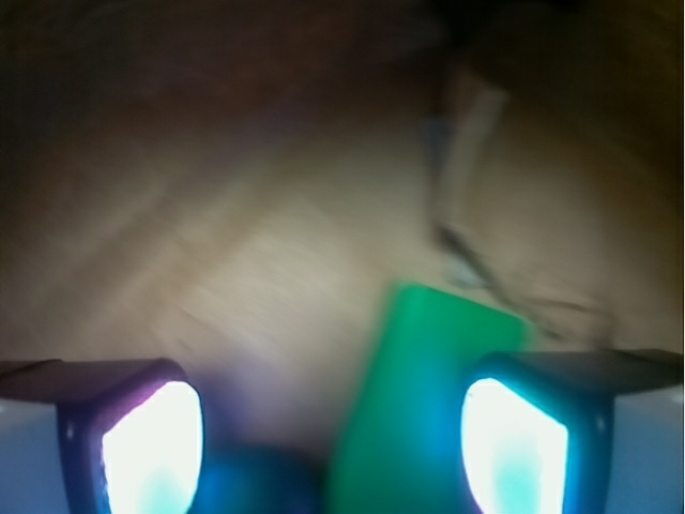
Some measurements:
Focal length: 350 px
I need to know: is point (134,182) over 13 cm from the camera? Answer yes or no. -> no
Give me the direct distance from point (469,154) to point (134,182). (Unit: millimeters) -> That's roughly 93 mm.
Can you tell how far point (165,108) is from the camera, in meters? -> Depth: 0.100 m.
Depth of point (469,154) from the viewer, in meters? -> Close to 0.097 m.
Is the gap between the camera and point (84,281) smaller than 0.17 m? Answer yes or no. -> yes
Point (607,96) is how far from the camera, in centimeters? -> Point (607,96) sits about 10.2 cm away.
